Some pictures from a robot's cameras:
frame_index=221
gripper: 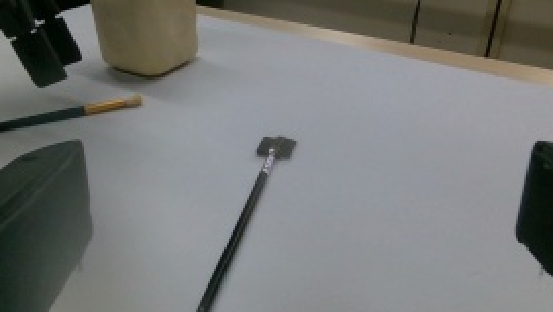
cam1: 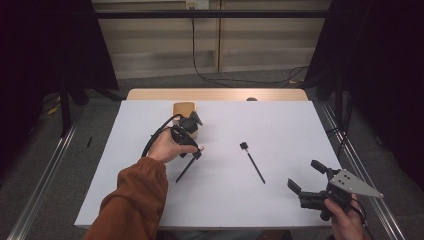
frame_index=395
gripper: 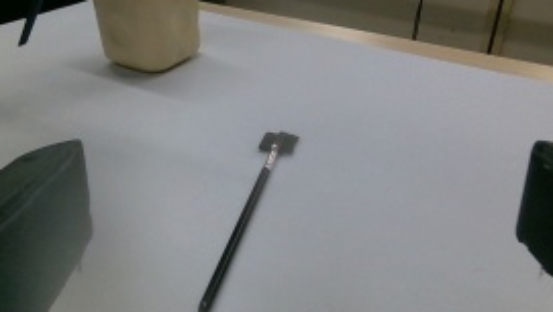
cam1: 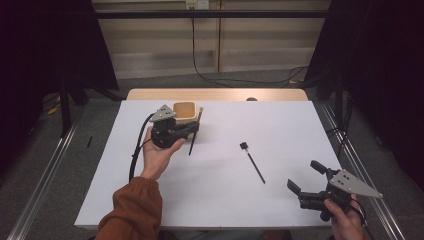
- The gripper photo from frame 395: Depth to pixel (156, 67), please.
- approximately 16.9 inches
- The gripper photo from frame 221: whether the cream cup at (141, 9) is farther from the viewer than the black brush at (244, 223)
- yes
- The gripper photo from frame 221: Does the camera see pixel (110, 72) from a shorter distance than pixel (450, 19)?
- yes
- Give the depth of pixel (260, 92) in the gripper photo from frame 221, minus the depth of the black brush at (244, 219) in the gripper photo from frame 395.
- 6.0 inches
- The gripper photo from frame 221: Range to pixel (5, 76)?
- approximately 17.4 inches
